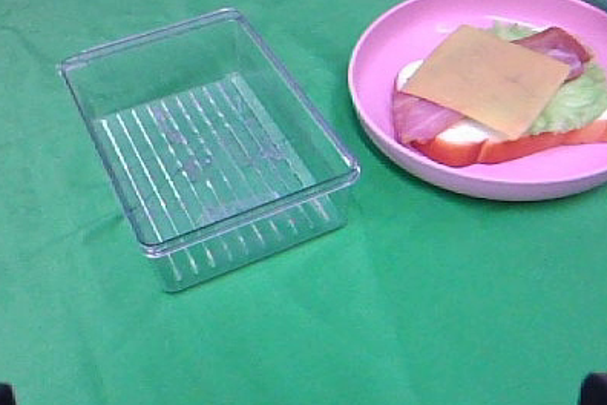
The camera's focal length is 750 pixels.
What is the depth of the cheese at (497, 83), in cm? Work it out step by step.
Actual size ≈ 8.6 cm
Endpoints: (430, 54), (545, 104)
Apparent size = √((545 - 430)² + (104 - 54)²) = 125 px
Distance from the camera = focal length × actual size / apparent size = 750 × 8.6 / 125 = 51.6 cm
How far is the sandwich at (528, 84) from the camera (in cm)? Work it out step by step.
Actual size ≈ 14.7 cm
Endpoints: (393, 110), (603, 71)
Apparent size = √((603 - 393)² + (110 - 71)²) = 214 px
Distance from the camera = focal length × actual size / apparent size = 750 × 14.7 / 214 = 51.5 cm
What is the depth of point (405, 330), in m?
0.419
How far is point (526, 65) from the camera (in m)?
0.515
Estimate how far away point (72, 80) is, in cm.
51.6
